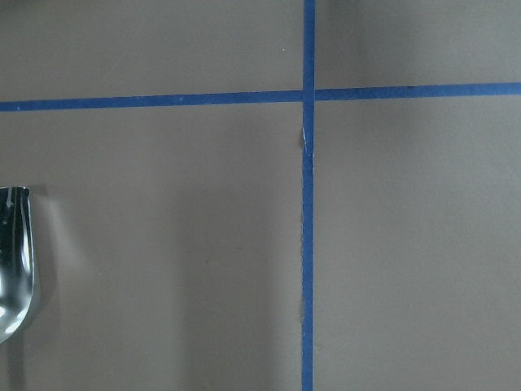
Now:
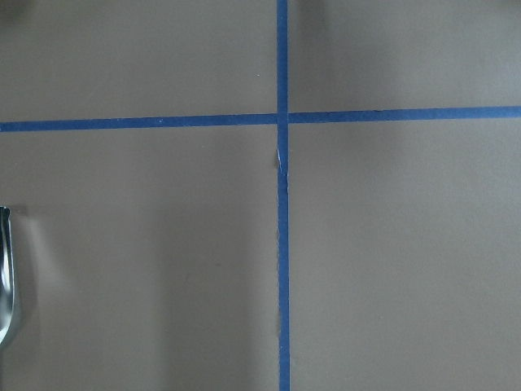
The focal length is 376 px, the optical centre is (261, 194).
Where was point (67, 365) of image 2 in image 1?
[86, 347]
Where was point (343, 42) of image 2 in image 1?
[374, 13]
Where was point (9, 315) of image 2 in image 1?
[29, 296]
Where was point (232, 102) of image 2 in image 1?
[255, 78]
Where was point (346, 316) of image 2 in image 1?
[373, 303]
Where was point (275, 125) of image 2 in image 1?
[301, 103]
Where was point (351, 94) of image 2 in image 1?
[382, 69]
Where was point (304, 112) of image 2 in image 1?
[332, 88]
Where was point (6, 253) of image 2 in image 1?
[25, 234]
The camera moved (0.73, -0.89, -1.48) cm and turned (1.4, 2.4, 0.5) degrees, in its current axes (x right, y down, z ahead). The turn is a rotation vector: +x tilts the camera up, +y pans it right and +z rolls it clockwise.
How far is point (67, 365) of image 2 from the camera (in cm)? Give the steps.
In image 1: (86, 347)
Lens distortion: small
With the camera's turn undone = (86, 347) rotated by (-1.4, -2.4, -0.5) degrees = (66, 363)
Disparity in y = 363 - 365 = -2 px, too small to triangulate
Depth by eye: about 37.5 cm
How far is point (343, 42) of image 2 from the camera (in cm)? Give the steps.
In image 1: (374, 13)
Lens distortion: small
With the camera's turn undone = (374, 13) rotated by (-1.4, -2.4, -0.5) degrees = (354, 25)
Disparity in y = 25 - 42 = -17 px
Pixels from centre = 25 - 194 = -169 px
Depth = (focal length * move down - pixels from centre * move ahead) / disparity = (376 * (-0.89) - (-169) * (-1.48)) / (-17) = (-334.64 - 250.12) / (-17) = -584.76 / (-17) = 34.4 cm
